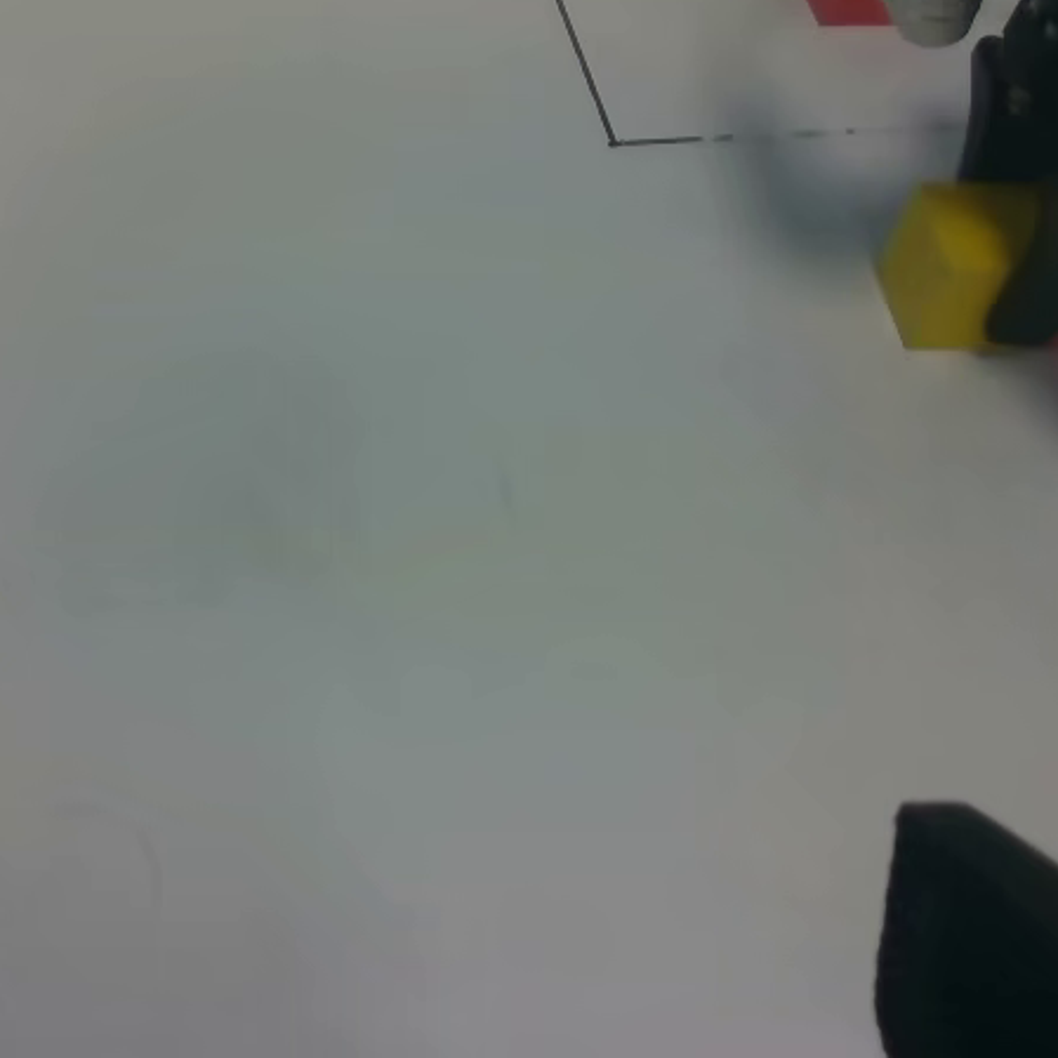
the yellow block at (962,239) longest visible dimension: 5.6cm
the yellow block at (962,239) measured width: 4.0cm
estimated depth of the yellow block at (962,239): 46.1cm
